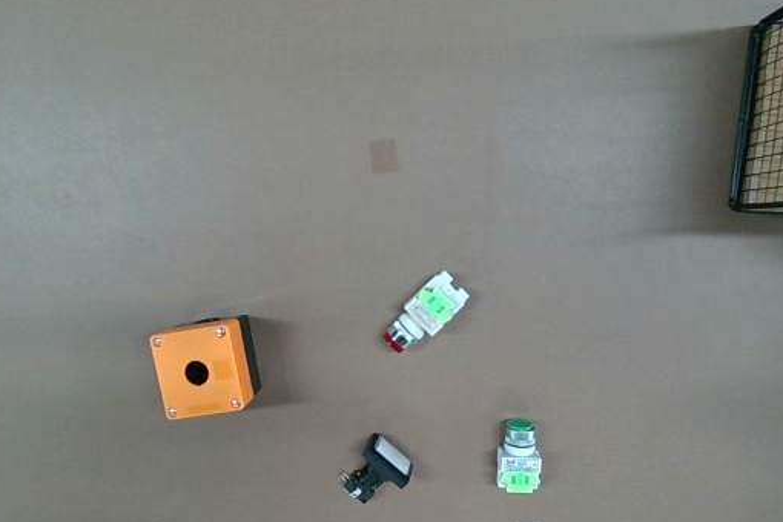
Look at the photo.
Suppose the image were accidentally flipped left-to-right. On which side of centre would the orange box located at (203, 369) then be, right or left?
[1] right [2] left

1

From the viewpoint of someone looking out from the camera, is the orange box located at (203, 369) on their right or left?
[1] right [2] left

2

